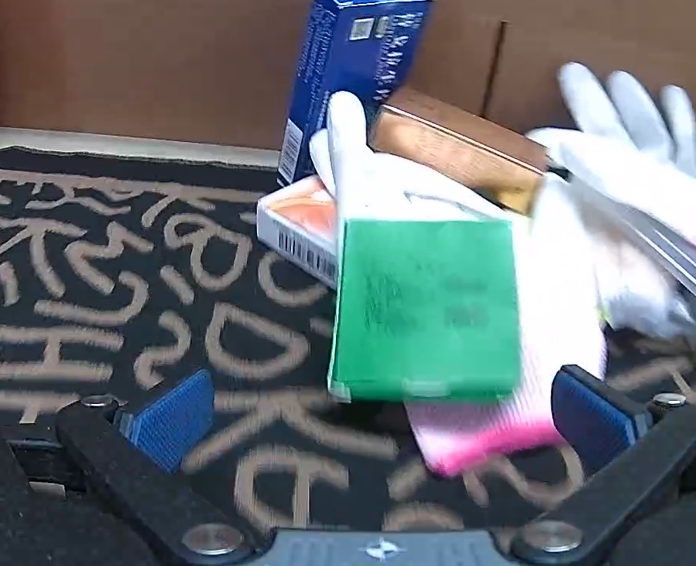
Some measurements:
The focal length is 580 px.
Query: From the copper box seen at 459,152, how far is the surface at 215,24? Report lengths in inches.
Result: 5.5 in
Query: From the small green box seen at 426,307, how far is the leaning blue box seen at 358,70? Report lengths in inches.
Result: 4.6 in
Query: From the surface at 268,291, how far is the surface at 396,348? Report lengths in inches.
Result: 2.8 in
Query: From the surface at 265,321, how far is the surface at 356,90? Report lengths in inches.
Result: 4.3 in
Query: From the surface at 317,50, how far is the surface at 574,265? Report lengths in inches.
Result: 5.5 in
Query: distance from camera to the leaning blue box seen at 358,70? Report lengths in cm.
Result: 24.1 cm
